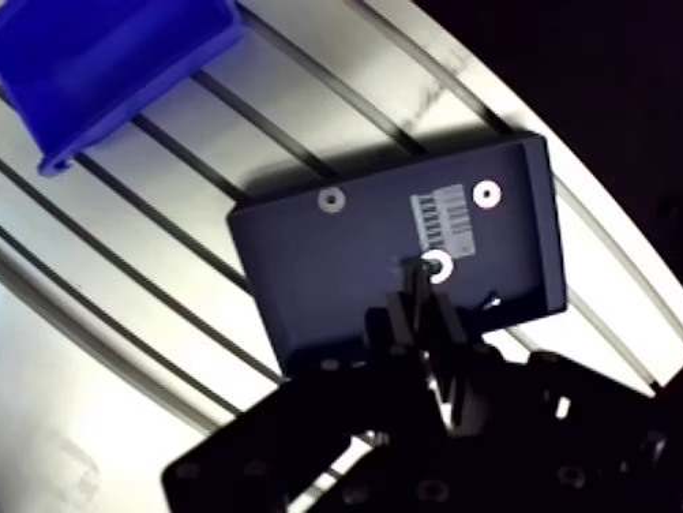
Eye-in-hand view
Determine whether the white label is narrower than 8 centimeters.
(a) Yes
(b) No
(a) Yes
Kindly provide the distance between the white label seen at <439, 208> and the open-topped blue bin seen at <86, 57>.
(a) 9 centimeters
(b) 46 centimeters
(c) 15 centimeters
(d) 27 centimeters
(d) 27 centimeters
